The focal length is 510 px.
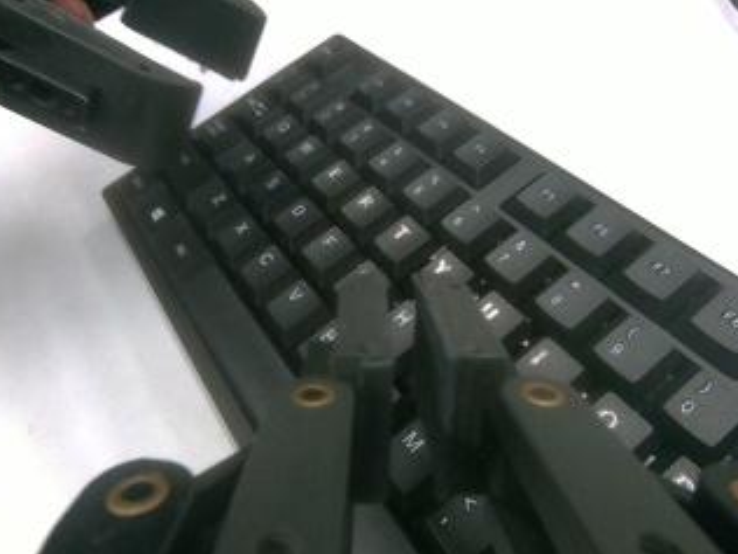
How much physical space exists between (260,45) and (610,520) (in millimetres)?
284

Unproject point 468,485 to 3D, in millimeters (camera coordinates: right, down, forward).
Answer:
(15, 32, 78)

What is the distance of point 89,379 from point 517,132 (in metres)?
0.186

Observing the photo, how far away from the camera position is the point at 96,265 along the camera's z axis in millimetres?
207

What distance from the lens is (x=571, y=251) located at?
14.4 centimetres

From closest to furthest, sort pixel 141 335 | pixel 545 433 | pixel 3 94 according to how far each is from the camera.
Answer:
pixel 545 433 → pixel 3 94 → pixel 141 335

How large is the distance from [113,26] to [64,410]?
0.246 metres

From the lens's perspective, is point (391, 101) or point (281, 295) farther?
point (391, 101)

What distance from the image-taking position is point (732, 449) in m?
0.110

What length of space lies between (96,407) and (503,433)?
15.3 centimetres

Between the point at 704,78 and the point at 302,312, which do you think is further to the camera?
the point at 704,78

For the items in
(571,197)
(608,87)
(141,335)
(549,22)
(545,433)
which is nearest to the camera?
(545,433)

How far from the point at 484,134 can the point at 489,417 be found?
0.122m

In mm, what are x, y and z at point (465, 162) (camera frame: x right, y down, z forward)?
(32, -37, 167)

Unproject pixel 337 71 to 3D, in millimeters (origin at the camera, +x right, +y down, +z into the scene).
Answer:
(-14, -88, 218)

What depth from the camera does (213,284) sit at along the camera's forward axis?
0.166 m

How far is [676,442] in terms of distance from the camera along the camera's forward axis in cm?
11.4

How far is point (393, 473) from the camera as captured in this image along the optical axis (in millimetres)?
121

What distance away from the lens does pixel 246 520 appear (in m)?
0.047

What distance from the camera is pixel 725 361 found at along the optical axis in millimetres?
119

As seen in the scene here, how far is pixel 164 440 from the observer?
6.24 inches

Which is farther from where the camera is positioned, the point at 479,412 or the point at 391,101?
the point at 391,101

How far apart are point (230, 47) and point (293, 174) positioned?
0.047 m
